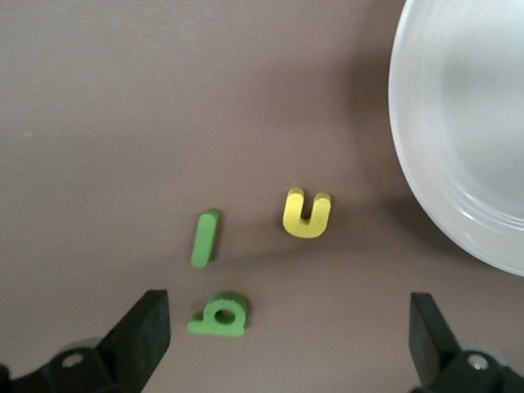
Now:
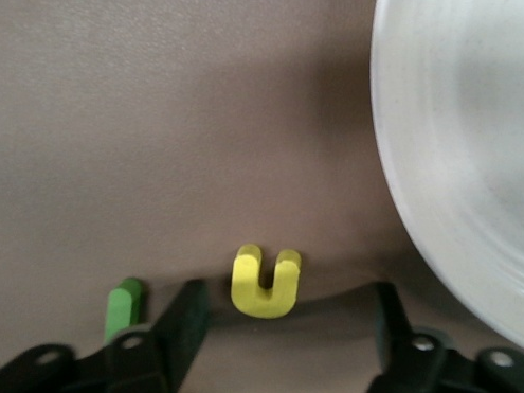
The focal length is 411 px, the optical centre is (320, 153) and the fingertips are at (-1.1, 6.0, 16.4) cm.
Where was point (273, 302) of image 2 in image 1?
[311, 227]
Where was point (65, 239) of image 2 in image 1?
[169, 180]
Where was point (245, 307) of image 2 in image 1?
[291, 230]
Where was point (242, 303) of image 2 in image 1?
[290, 227]
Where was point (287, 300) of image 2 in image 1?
[321, 226]
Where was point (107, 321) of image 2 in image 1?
[197, 236]
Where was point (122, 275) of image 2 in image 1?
[206, 206]
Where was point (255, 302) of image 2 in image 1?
[299, 227]
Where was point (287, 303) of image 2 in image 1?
[321, 227]
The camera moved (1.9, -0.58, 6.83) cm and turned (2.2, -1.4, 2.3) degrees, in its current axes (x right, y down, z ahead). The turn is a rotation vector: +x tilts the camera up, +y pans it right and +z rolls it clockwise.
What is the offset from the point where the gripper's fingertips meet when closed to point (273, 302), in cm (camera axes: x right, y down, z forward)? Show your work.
Same point in image 1: (311, 227)
Lens distortion: small
Corrected for the turn = (311, 227) rotated by (-2.2, 1.4, -2.3) degrees = (324, 244)
Parallax in y = 244 − 302 = -58 px
Pixels from centre = 244 − 153 = 91 px
Depth = (focal length × move down − pixels from centre × move ahead) ÷ parallax = (411 × (-0.58) − 91 × 6.83) ÷ (-58) = (-238.38 − 621.53) ÷ (-58) = -859.91 ÷ (-58) = 14.8 cm
Right of the camera = (x − centre x) × depth ÷ focal length = (273 − 320) × 14.8 ÷ 411 = -1.7 cm
Down from the camera = (y − centre y) × depth ÷ focal length = (302 − 153) × 14.8 ÷ 411 = 5.4 cm
Offset = (right, down, depth) − fingertips = (-1.7, 5.4, 14.8) − (-1.1, 6.0, 16.4) = (-0.6, -0.6, -1.6) cm
Would the fingertips close on that exact spot? yes
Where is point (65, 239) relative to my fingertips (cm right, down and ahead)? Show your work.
Same point in image 1: (169, 180)
Lens distortion: small
Corrected for the turn = (169, 180) rotated by (-2.2, 1.4, -2.3) degrees = (181, 201)
Parallax in x = 181 − 65 = 116 px
Pixels from centre = 181 − 320 = -139 px
Depth = (focal length × move right − pixels from centre × move ahead) ÷ parallax = (411 × 1.9 − (-139) × 6.83) ÷ 116 = (780.9 − (-949.37)) ÷ 116 = 1730.27 ÷ 116 = 14.9 cm
Right of the camera ≈ -9.4 cm
Down from the camera ≈ 3.2 cm
Offset = (right, down, depth) − fingertips = (-9.4, 3.2, 14.9) − (-1.1, 6.0, 16.4) = (-8.3, -2.8, -1.5) cm
Would the fingertips close on that exact spot? no
